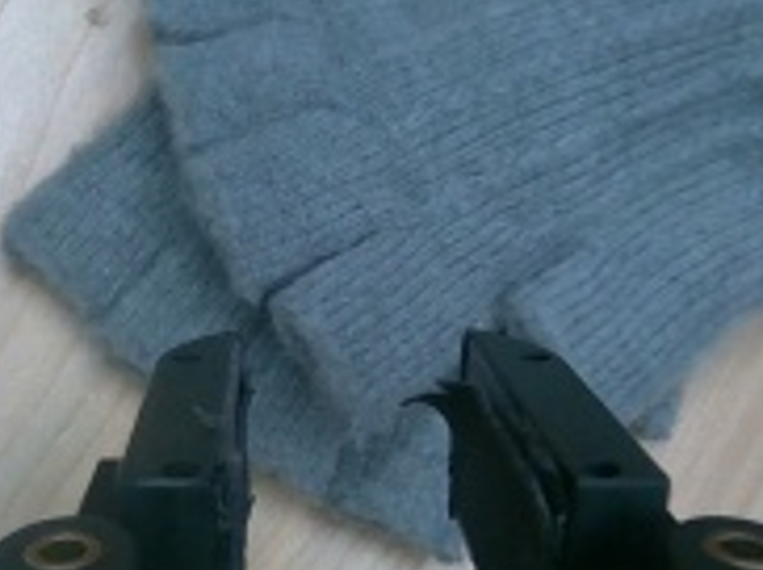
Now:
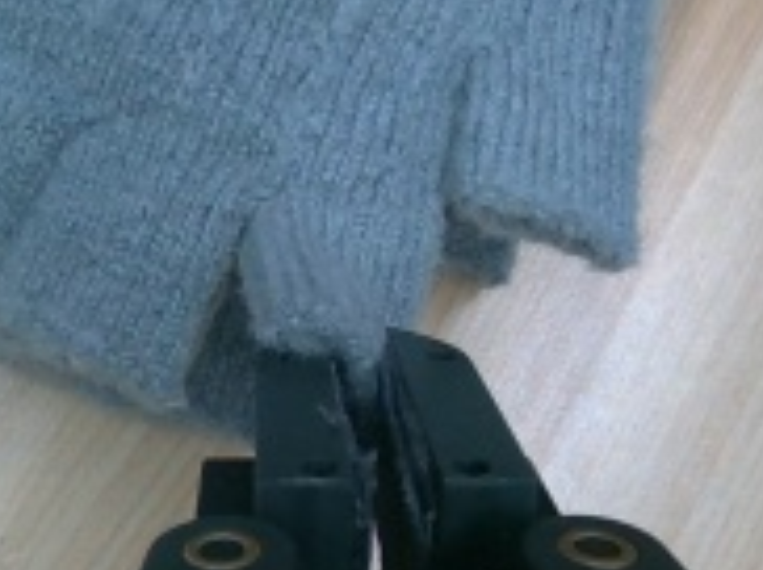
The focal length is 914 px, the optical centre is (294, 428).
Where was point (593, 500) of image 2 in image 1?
out of view
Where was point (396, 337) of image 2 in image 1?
on the gripper
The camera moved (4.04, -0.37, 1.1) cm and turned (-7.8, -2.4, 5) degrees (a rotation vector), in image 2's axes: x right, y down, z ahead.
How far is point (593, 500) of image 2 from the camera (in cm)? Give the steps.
Same point in image 1: out of view, so can't triangulate
Depth by eye ~ 15.3 cm
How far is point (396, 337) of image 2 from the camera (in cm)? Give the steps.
Same point in image 1: it moves with the camera, so can't triangulate
Depth by eye ~ 10.3 cm
